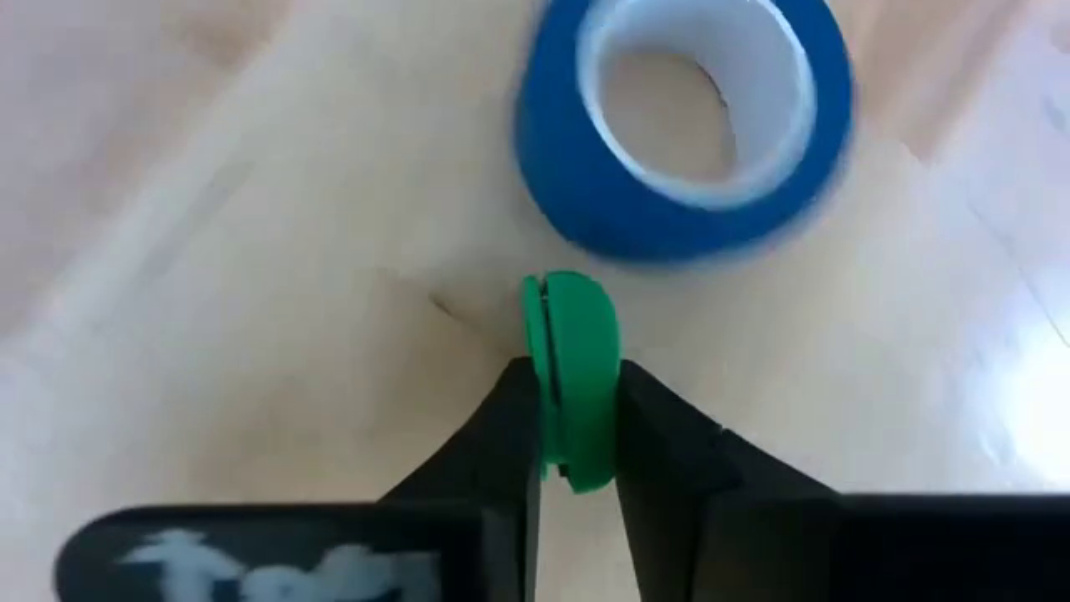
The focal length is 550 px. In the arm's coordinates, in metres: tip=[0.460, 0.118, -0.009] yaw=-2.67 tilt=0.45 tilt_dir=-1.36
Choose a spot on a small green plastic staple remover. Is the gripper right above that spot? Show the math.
Small green plastic staple remover: pixel (570, 377)
Going straight down, the gripper lands at: (584, 392)
Gap right in the picture ≈ -0.007 m
Gap up in the picture ≈ 0.005 m
Picture right, in the arm's axes = (cos(yaw), sin(yaw)) = (cos(-2.67), sin(-2.67)) = (-0.891, -0.454)
Picture up, in the arm's axes = (-sin(yaw), cos(yaw)) = (0.454, -0.891)
Move = gap right × picture right + gap up × picture up = -0.007 × (-0.891, -0.454) + 0.005 × (0.454, -0.891) = (0.009, -0.001) m
Target = tip + move = (0.460, 0.118) + (0.009, -0.001) = (0.469, 0.117) m
Length of the move = √(0.009² + (-0.001)²) = 0.009 m
Lined up (within 0.02 m)? 0.009 < 0.02, so yes
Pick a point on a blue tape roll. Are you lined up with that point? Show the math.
Blue tape roll: pixel (686, 124)
Going straight down, the gripper lands at: (584, 392)
Gap right in the picture ≈ 0.019 m
Gap up in the picture ≈ 0.053 m
Picture right, in the arm's axes = (cos(yaw), sin(yaw)) = (cos(-2.67), sin(-2.67)) = (-0.891, -0.454)
Picture up, in the arm's axes = (-sin(yaw), cos(yaw)) = (0.454, -0.891)
Move = gap right × picture right + gap up × picture up = 0.019 × (-0.891, -0.454) + 0.053 × (0.454, -0.891) = (0.007, -0.056) m
Target = tip + move = (0.460, 0.118) + (0.007, -0.056) = (0.467, 0.062) m
Length of the move = √(0.007² + (-0.056)²) = 0.056 m
Lined up (within 0.02 m)? 0.056 ≥ 0.02, so no
